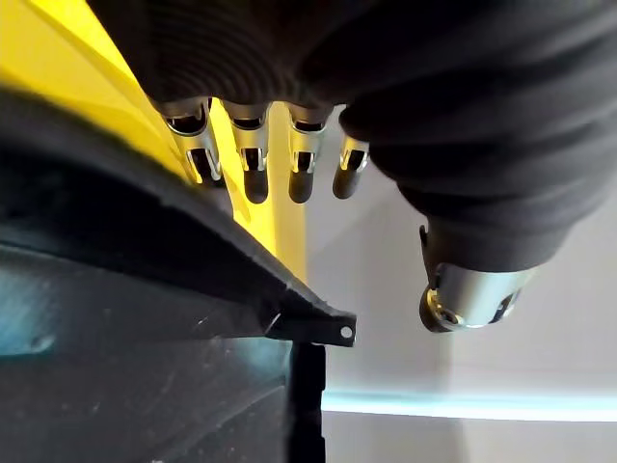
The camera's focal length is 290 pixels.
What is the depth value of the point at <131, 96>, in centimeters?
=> 10.4
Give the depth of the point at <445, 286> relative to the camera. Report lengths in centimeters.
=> 12.0
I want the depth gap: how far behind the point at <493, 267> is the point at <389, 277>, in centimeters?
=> 57.1
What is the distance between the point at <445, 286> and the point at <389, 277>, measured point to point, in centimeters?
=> 56.4
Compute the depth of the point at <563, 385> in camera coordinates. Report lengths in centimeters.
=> 62.0
